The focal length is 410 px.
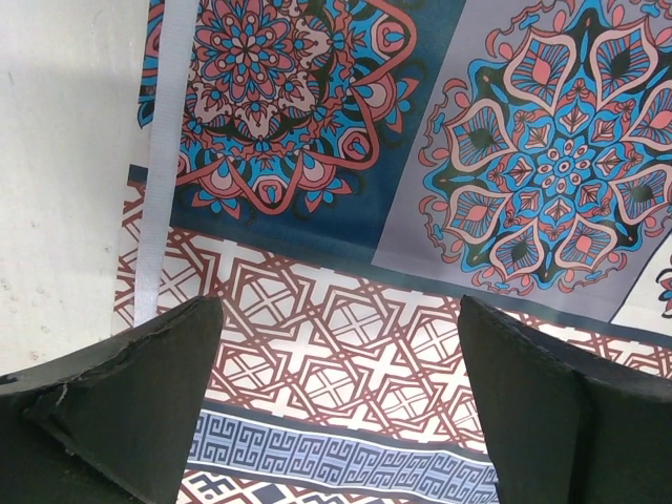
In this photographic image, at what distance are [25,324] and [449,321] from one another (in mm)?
174

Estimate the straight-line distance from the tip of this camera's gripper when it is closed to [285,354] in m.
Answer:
0.043

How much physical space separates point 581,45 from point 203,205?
0.444 feet

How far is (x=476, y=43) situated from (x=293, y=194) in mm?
76

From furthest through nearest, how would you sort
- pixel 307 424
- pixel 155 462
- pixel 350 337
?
pixel 307 424
pixel 350 337
pixel 155 462

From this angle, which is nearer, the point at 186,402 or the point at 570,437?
the point at 570,437

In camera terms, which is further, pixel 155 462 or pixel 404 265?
pixel 404 265

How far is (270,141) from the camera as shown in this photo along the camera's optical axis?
0.135 meters

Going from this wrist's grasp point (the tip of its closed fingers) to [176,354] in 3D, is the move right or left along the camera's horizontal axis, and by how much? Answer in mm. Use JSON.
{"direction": "left", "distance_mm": 44}

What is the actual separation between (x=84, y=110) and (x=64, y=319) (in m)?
0.084

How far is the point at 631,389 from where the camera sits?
6.8 centimetres

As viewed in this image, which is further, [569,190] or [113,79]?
[569,190]

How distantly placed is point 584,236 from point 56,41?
193 mm

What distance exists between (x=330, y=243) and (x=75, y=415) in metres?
0.099

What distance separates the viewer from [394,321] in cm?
17.3

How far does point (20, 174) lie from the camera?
13.6cm

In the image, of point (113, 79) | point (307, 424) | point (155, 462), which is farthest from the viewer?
point (307, 424)

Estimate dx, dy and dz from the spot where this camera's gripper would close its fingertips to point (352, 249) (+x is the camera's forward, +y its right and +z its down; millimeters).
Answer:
(7, 6, -21)

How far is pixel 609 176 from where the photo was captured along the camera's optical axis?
0.152 m

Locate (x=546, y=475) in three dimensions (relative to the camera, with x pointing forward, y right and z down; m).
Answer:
(0.085, 0.044, 0.046)

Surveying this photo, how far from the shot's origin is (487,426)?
0.392 feet

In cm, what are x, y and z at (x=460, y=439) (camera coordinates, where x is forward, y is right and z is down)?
(21.2, 6.4, 9.5)

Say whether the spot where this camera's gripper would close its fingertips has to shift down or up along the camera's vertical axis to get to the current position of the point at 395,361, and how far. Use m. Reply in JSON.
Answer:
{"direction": "down", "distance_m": 0.029}

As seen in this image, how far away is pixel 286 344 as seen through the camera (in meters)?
0.176

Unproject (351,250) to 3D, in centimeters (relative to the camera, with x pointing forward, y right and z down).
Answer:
(15.7, 0.6, -0.2)

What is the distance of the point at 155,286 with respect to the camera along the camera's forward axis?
0.515ft

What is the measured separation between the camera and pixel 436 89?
0.133 metres
